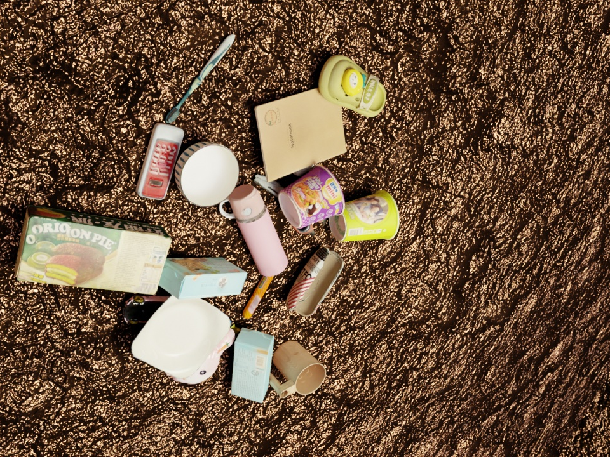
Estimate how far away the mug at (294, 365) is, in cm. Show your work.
Edge pixels: (289, 340), (289, 395)
Real span parallel to the image plane ≈ 12.7 cm
Span in pixels = 395 - 340 = 55 px
Focal length ≈ 580 px
Distance from the camera = focal length · real span / span in pixels = 580 · 12.7 / 55 = 133.9 cm
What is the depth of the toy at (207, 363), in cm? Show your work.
Edge pixels: (176, 381), (234, 332)
Real span parallel to the image plane ≈ 16.0 cm
Span in pixels = √((234 - 176)² + (381 - 332)²) = 76 px
Distance from the camera = focal length · real span / span in pixels = 580 · 16.0 / 76 = 122.1 cm
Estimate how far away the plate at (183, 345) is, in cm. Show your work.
Edge pixels: (209, 303), (165, 372)
Real span parallel to the image plane ≈ 16.1 cm
Span in pixels = √((209 - 165)² + (372 - 303)²) = 82 px
Distance from the camera = focal length · real span / span in pixels = 580 · 16.1 / 82 = 113.9 cm
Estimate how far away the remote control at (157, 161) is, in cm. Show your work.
Edge pixels: (171, 124), (148, 198)
Real span parallel to the image plane ≈ 13.6 cm
Span in pixels = √((171 - 148)² + (198 - 124)²) = 77 px
Distance from the camera = focal length · real span / span in pixels = 580 · 13.6 / 77 = 102.4 cm
